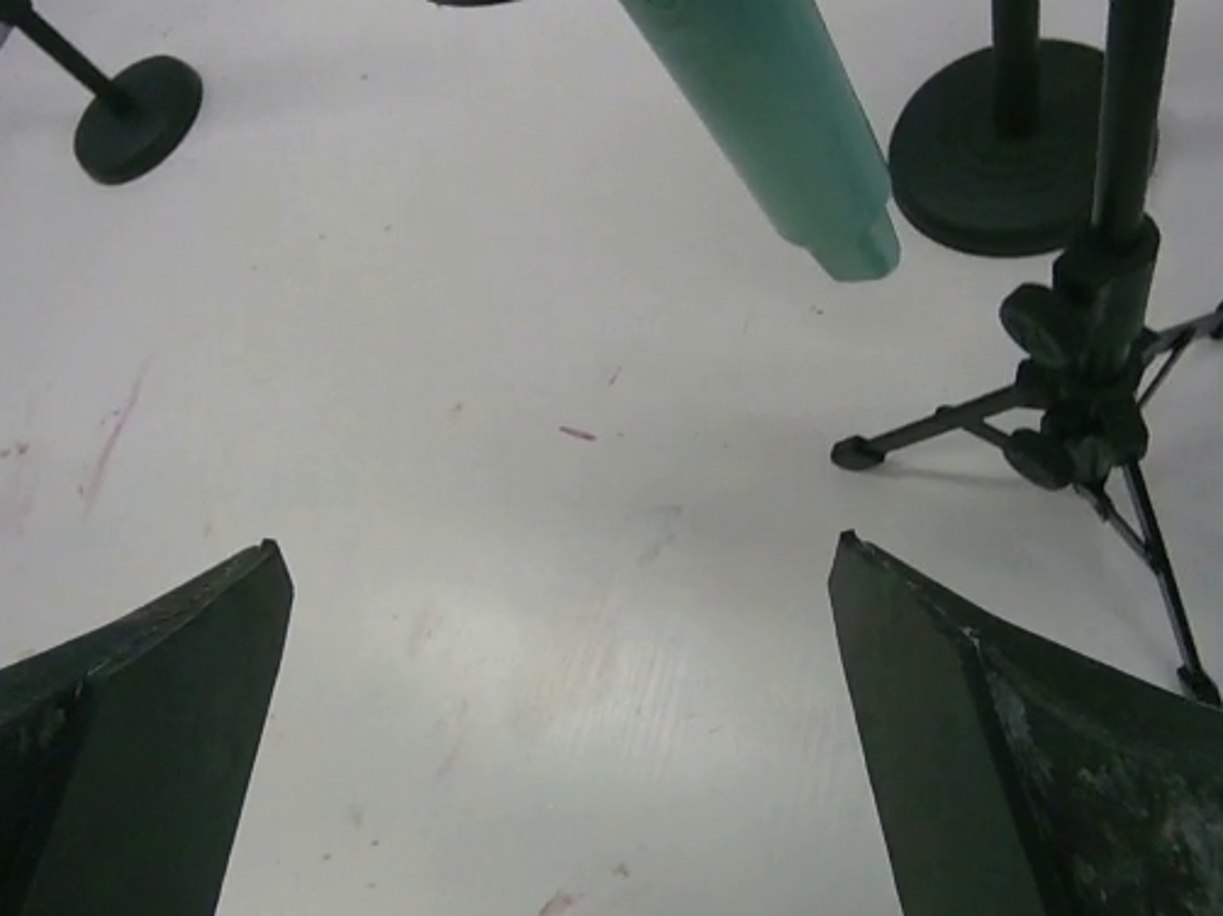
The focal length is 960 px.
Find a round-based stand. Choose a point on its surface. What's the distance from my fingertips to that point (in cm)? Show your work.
Where the fingertips would meet: pixel (559, 563), depth ≈ 14.9 cm
Round-based stand: pixel (118, 144), depth ≈ 68.7 cm
Ahead = object depth - fingertip depth = 68.7 - 14.9 = 53.8 cm
Right of the fingertips ≈ -34.2 cm
Down from the fingertips ≈ -23.1 cm
Total distance = √(ahead² + right² + down²) = √(53.8² + (-34.2)² + (-23.1)²) = 67.8 cm
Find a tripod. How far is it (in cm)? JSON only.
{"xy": [1092, 352], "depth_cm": 24.5}
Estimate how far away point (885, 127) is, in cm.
45.8
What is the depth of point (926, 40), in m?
0.469
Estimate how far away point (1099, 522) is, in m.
0.350
